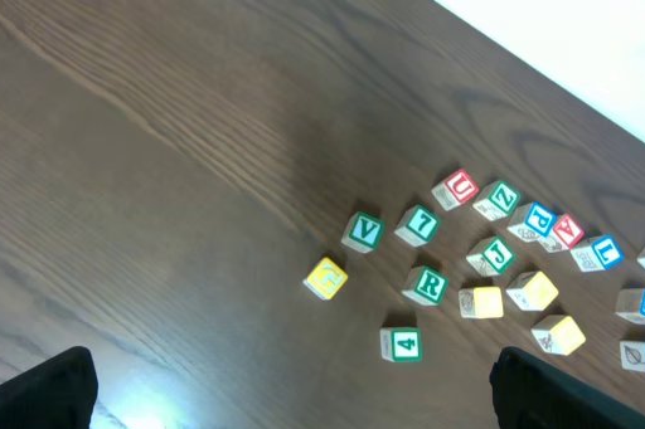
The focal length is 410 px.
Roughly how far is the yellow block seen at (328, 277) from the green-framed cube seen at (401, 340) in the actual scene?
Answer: I get 9.3 cm.
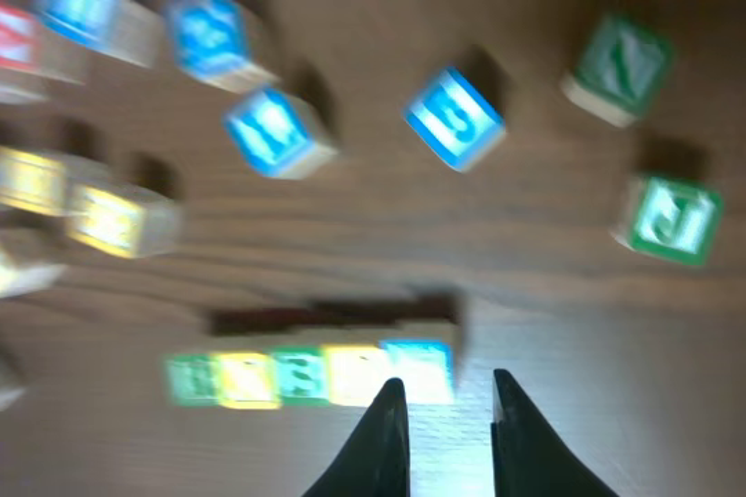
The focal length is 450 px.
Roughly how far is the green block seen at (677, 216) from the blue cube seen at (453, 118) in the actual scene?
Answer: I get 10.0 cm.
